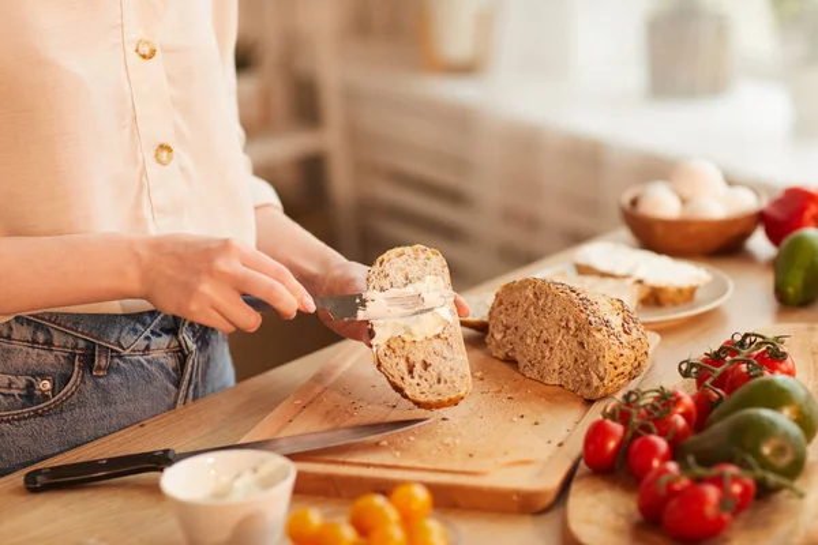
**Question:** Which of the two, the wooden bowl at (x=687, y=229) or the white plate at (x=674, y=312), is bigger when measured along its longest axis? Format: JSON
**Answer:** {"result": "white plate"}

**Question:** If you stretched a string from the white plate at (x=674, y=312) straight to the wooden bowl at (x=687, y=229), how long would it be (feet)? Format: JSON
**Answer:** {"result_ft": 0.7}

